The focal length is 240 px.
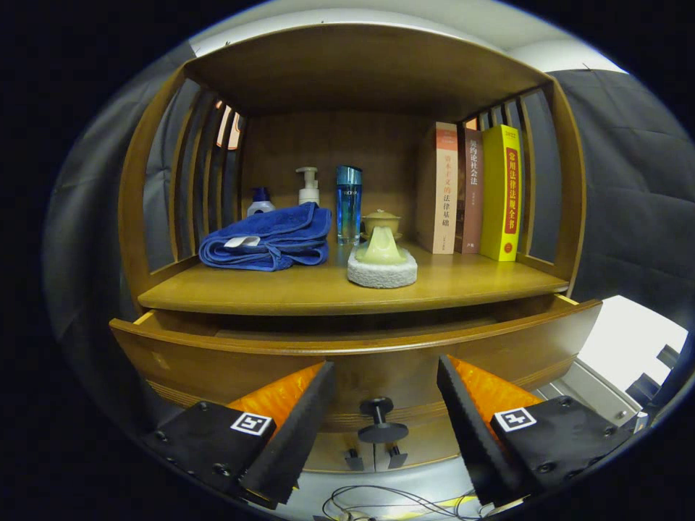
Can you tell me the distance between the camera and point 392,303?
202mm

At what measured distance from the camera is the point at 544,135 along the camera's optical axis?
1.792ft

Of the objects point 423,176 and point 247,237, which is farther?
point 423,176

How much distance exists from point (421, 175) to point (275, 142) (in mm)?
350

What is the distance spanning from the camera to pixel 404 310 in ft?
0.664

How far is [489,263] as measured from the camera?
32.0 cm

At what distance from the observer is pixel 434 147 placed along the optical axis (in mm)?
357

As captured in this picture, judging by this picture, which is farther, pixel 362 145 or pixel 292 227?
pixel 362 145

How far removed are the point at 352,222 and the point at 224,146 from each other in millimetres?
339

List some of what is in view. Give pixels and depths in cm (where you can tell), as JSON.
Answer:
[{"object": "small blue-capped bottle", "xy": [260, 201], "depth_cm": 47.8}, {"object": "countertop", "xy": [316, 293], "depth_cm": 22.3}, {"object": "folded blue towel", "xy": [269, 239], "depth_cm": 30.8}, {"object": "tall blue bottle", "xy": [348, 202], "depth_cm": 47.3}, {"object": "white pump bottle", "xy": [308, 187], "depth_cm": 48.3}, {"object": "wooden drawer", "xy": [258, 354]}]

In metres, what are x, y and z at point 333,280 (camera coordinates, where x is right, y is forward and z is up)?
(-0.016, 0.261, -0.025)

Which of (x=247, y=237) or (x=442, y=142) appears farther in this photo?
(x=442, y=142)

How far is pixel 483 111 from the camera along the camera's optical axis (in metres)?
0.359

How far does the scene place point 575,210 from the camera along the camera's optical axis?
0.188 meters

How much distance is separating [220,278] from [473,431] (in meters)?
0.299

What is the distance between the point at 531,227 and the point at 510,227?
0.039 meters

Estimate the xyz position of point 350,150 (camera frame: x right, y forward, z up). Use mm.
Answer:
(-2, 494, 290)

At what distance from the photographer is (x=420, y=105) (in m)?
0.408
